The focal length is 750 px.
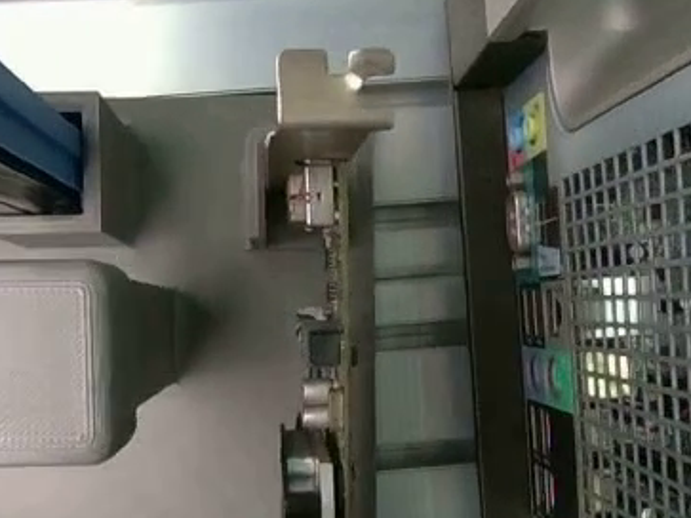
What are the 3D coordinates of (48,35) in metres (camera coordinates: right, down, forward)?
(-0.098, -0.074, 0.249)

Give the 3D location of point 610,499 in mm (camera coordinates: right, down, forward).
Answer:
(64, 58, 179)

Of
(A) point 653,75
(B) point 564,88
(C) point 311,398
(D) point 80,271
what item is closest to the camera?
(D) point 80,271

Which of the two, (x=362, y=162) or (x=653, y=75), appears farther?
(x=362, y=162)

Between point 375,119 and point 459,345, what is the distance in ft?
0.46

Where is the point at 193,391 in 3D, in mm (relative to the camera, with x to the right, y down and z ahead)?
(-49, 43, 238)

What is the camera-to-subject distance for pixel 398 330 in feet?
0.82

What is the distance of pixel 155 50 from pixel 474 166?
111 mm

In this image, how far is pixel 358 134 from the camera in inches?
5.23

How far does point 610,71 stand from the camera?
17.9cm

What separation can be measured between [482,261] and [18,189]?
0.14 m

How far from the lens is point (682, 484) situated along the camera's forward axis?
14.4cm

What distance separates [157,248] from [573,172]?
0.13 meters

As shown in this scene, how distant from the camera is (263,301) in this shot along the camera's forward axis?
0.794 feet

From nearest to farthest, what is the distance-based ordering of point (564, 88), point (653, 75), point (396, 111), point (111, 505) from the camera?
point (653, 75) → point (564, 88) → point (111, 505) → point (396, 111)

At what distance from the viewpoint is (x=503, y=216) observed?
0.24 meters

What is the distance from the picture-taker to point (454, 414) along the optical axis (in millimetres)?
250

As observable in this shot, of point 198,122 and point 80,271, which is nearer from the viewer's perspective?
point 80,271

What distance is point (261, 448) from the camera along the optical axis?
239 mm

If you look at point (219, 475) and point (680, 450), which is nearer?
point (680, 450)

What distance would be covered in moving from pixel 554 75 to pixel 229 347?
125 millimetres

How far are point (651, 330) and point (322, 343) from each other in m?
0.07

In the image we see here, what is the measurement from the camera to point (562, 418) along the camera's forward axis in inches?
8.16
